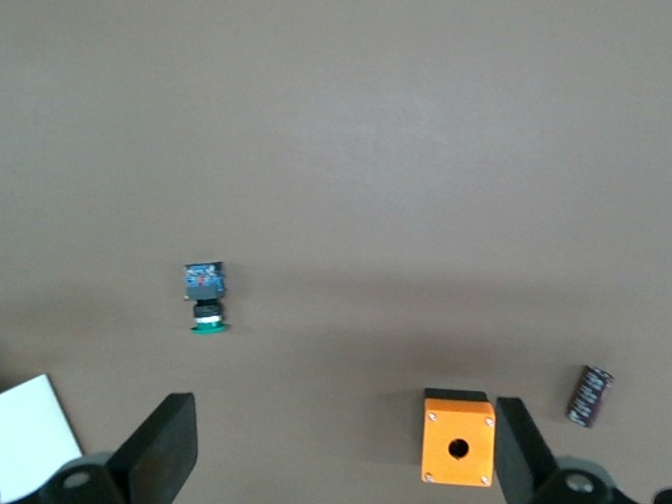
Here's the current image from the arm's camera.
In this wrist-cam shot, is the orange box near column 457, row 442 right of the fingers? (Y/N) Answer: Y.
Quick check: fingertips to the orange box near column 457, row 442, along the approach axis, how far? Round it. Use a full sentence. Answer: The forward distance from the fingertips along the tool axis to the orange box near column 457, row 442 is 35 centimetres.
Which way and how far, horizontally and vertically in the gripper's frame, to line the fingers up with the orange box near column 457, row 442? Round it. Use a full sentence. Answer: To line the gripper up with the orange box near column 457, row 442 in its own frame, it should move 9 centimetres to the right and 22 centimetres down.
